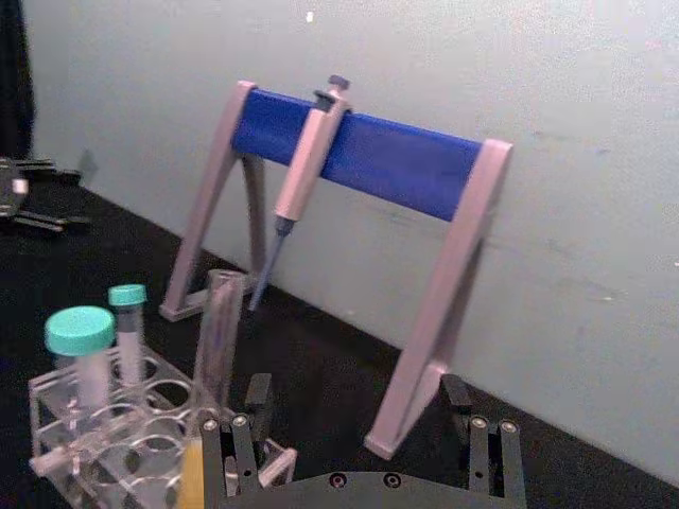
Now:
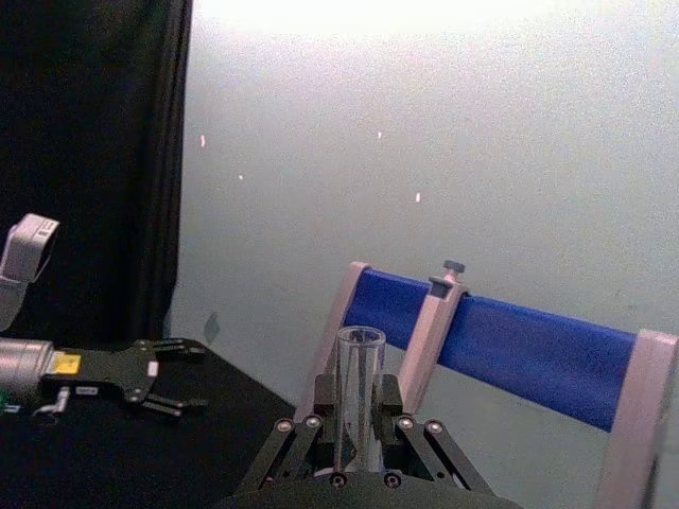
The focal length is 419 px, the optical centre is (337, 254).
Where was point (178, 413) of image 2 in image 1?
[58, 228]
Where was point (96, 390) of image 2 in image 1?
out of view
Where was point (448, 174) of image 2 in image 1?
out of view
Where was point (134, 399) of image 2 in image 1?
[1, 214]
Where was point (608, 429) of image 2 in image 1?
[450, 221]
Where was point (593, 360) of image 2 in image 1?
[448, 166]
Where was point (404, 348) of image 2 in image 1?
[287, 163]
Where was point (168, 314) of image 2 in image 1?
[30, 149]
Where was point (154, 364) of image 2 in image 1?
[20, 182]
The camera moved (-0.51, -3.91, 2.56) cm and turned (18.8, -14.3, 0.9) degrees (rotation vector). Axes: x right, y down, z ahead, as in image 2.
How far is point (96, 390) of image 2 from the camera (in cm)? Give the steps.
In image 1: out of view, so can't triangulate
Depth ≈ 40.1 cm
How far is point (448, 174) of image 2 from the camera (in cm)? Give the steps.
In image 1: out of view, so can't triangulate
Depth ≈ 51.1 cm
